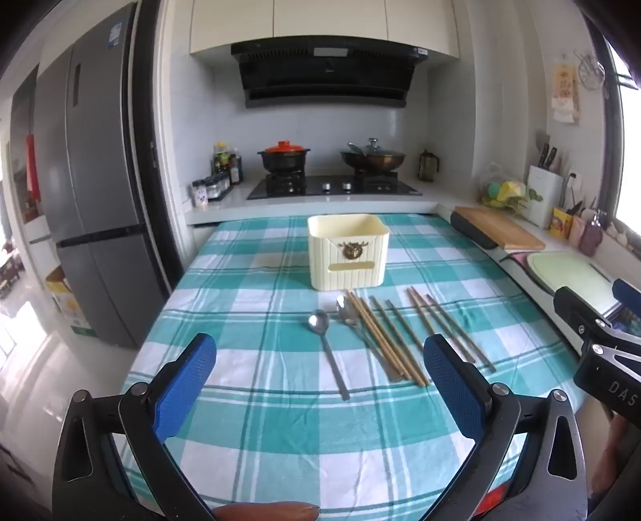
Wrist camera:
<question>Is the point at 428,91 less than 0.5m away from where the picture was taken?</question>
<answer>No</answer>
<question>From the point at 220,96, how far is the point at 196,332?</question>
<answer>About 1.337m</answer>
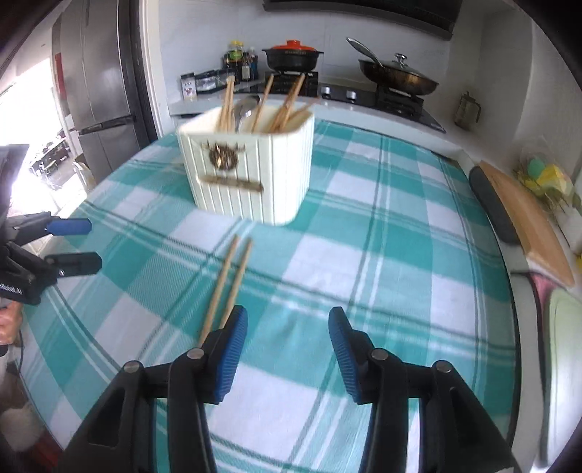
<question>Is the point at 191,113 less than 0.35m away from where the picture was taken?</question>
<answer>No</answer>
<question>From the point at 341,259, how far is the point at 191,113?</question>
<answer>About 0.776m</answer>
